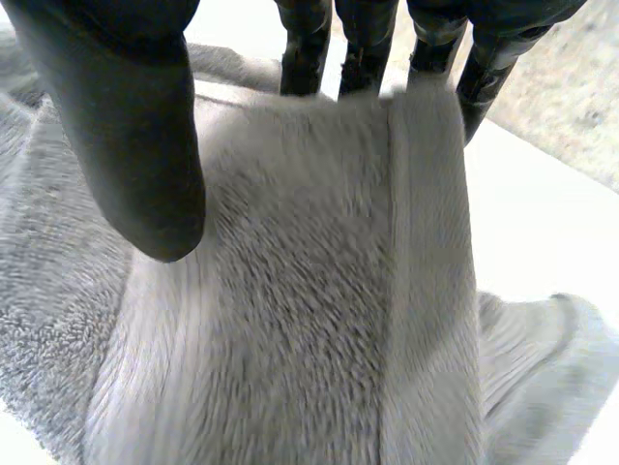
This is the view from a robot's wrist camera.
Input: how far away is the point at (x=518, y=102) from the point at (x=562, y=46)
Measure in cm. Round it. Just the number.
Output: 9
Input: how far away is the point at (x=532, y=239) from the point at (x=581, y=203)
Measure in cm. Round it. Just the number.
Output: 14
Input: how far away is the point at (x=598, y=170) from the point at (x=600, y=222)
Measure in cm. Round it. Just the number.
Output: 14
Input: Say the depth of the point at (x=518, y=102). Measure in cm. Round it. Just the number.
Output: 60
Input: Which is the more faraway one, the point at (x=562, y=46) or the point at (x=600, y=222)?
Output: point at (x=562, y=46)
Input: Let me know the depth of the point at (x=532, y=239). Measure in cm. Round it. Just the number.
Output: 42
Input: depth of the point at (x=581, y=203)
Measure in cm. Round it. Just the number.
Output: 49
